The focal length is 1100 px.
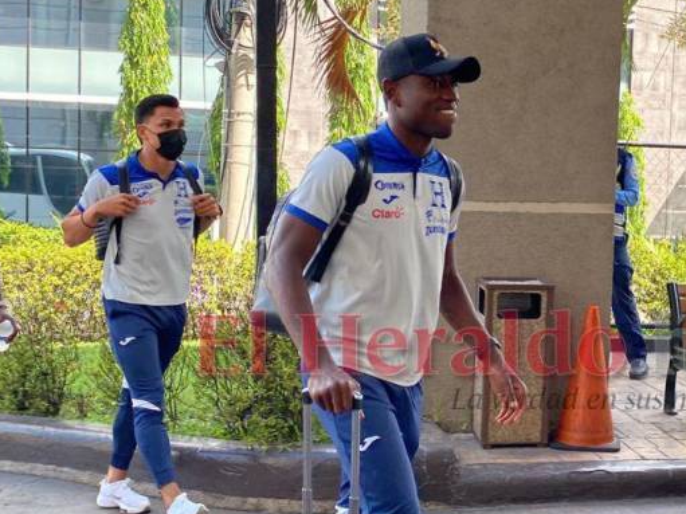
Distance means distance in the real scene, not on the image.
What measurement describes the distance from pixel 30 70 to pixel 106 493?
2611 centimetres

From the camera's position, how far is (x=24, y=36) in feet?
98.5

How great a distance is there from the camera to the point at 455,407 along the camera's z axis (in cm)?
686

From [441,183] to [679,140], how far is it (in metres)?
27.7

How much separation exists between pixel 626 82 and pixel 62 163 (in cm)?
1523

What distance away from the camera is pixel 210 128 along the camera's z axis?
21.5 metres

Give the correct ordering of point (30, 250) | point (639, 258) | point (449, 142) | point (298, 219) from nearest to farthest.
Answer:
point (298, 219)
point (449, 142)
point (30, 250)
point (639, 258)

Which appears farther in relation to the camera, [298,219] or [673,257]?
[673,257]

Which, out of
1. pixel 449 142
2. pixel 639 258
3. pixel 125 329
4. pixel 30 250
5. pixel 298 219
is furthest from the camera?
pixel 639 258

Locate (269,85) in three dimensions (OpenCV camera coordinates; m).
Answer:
(-0.47, -1.10, 7.09)

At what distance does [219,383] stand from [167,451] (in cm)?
108

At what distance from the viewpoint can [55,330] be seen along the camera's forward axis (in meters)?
7.93

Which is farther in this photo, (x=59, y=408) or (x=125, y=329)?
(x=59, y=408)

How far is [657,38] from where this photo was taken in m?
29.8

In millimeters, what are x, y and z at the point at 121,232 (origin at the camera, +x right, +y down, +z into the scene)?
(-1077, -117, 5384)

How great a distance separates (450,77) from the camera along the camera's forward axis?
332 cm

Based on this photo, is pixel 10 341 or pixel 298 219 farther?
pixel 10 341

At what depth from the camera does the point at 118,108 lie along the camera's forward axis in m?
27.6

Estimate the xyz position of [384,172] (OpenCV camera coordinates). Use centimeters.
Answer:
(13, -26, 335)

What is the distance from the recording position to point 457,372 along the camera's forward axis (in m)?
6.84

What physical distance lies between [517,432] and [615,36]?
2539 millimetres

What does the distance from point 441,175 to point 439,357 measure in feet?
11.3

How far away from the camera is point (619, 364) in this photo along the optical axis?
9892 mm
